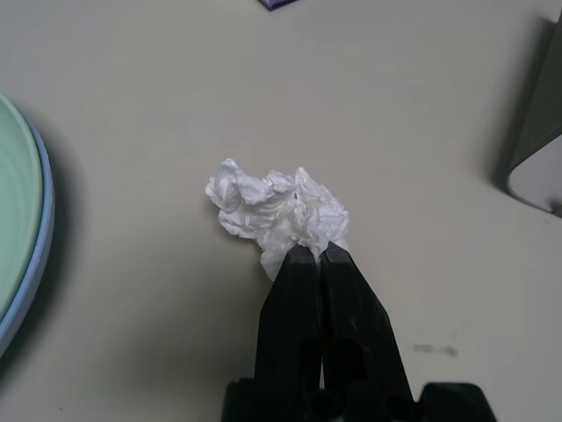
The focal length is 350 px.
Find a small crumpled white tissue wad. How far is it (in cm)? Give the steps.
Location: (279, 211)
Opposite edges: (249, 239), (313, 180)
Size in the image = √((313 − 249)² + (239 − 180)²) = 87 px
Actual size ≈ 3.2 cm
Distance from the camera = focal length × actual size ÷ size in the image = 350 × 3.2 ÷ 87 = 12.9 cm
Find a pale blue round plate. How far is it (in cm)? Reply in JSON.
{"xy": [39, 237], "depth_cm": 12.5}
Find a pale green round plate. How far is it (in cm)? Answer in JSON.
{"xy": [13, 198], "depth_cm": 14.1}
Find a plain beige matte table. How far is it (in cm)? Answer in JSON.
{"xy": [158, 264], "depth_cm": 14.7}
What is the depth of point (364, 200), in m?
0.161
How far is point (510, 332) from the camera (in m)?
0.133
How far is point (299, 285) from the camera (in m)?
0.089
